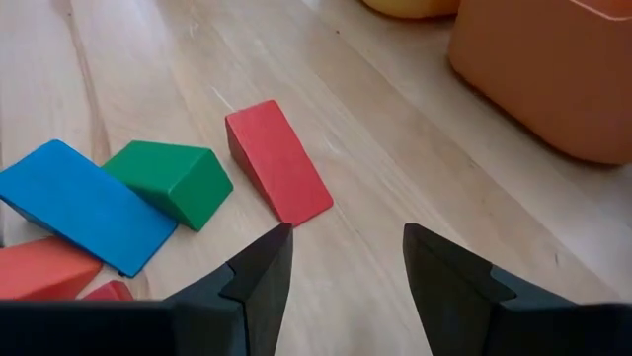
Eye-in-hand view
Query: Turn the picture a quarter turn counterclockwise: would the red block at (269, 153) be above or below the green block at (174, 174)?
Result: Above.
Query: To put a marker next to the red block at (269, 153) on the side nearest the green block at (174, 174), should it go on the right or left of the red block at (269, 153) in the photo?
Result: Left.
